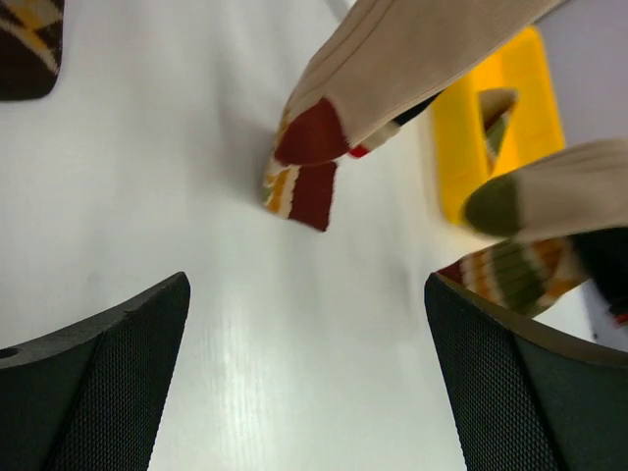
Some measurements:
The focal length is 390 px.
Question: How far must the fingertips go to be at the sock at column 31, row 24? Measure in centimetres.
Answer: 22.7

